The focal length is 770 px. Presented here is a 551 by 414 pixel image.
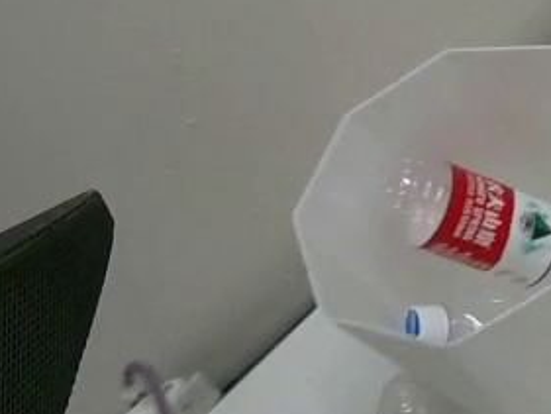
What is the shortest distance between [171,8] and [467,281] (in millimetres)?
336

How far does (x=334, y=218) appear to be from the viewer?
0.526 meters

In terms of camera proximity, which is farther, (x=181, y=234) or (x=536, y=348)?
(x=181, y=234)

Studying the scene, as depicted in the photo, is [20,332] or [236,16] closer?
[20,332]

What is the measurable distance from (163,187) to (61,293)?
2.002ft

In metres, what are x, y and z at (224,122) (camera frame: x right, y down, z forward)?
(-0.047, -0.080, 0.731)

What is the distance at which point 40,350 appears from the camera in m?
0.128

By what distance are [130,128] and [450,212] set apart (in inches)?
12.18

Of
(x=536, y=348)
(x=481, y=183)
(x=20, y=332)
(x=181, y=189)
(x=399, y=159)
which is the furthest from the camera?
(x=181, y=189)

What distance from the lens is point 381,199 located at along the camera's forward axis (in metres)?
0.552

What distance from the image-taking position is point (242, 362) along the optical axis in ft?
3.002

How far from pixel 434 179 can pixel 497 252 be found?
68 mm

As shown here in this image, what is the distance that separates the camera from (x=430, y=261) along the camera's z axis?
578mm

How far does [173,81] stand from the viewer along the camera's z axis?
2.245 ft

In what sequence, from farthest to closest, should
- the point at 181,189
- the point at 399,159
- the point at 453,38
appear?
the point at 453,38
the point at 181,189
the point at 399,159

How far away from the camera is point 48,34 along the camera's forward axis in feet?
2.021

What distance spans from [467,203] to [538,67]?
0.336 feet

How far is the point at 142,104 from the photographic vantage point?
0.683 meters

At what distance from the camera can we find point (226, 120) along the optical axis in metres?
0.731

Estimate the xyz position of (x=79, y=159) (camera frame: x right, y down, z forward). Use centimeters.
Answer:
(-16.8, -4.2, 68.7)

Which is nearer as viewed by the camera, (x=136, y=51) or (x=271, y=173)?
(x=136, y=51)

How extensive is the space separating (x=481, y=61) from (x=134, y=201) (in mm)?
363

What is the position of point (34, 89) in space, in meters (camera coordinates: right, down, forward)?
(-0.192, -0.096, 0.636)
